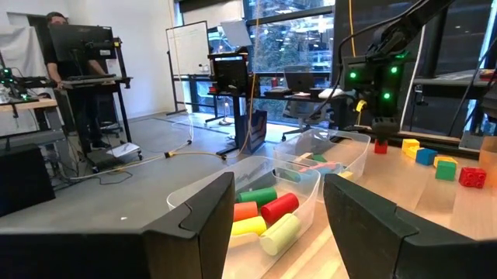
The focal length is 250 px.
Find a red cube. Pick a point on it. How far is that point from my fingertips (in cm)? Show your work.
Where the fingertips would meet: pixel (273, 186), depth ≈ 11.0 cm
Red cube: pixel (471, 177), depth ≈ 46.8 cm
Ahead = object depth - fingertip depth = 46.8 - 11.0 = 35.8 cm
Right of the fingertips ≈ 40.7 cm
Down from the fingertips ≈ 4.8 cm
Total distance = sqrt(ahead^2 + right^2 + down^2) = sqrt(35.8^2 + 40.7^2 + 4.8^2) = 54.4 cm
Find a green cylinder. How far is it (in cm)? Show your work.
Pixel: (262, 196)
Opposite edges: (239, 202), (276, 195)
Apparent span = sqrt((276 - 239)^2 + (202 - 195)^2) = 38 px
True span ≈ 6.1 cm
Distance = focal length * true span / apparent span = 250 * 6.1 / 38 = 40.1 cm
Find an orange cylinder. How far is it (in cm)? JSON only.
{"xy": [245, 208], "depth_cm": 37.9}
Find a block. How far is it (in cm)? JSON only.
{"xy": [446, 170], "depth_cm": 50.1}
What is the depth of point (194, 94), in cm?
481.2
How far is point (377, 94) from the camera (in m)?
0.574
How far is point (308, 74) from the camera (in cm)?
233.2
